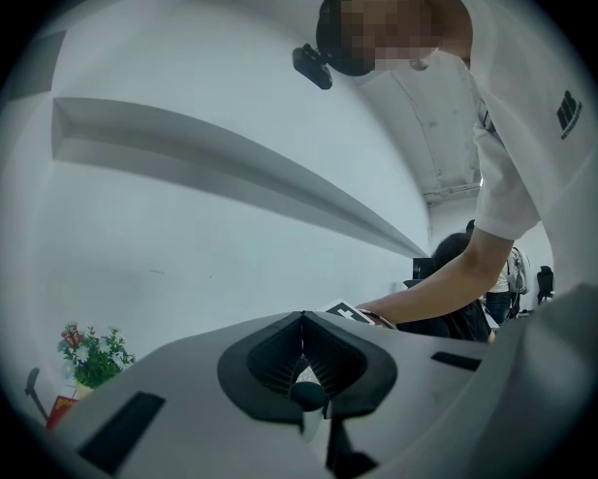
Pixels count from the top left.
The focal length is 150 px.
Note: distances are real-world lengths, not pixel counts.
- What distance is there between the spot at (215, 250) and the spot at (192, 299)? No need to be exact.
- 19 cm
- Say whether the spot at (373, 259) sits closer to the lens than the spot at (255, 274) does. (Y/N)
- N
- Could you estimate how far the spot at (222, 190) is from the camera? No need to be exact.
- 52 cm
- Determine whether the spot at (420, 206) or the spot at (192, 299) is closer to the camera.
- the spot at (192, 299)
